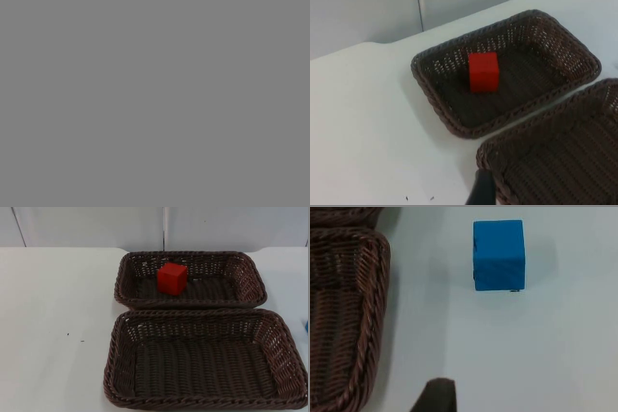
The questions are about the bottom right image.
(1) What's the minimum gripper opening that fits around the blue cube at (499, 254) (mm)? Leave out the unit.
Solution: 48
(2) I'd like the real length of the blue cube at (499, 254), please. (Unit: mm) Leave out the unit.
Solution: 68
